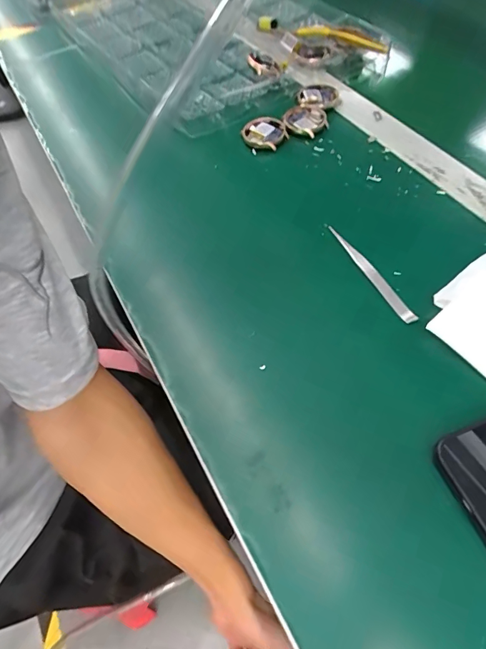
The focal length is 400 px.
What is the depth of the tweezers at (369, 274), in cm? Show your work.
Opposite edges: (329, 226), (412, 322)
True span across the line of sight ~ 10.4 cm
Span in the image = sqrt((412 - 329)**2 + (322 - 226)**2) = 127 px
Depth = focal length * true span / span in the image = 400 * 10.4 / 127 = 32.8 cm
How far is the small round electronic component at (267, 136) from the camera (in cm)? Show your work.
Opposite edges: (240, 134), (288, 134)
True span across the line of sight ~ 5.2 cm
Span in the image = 288 - 240 = 48 px
Depth = focal length * true span / span in the image = 400 * 5.2 / 48 = 43.3 cm
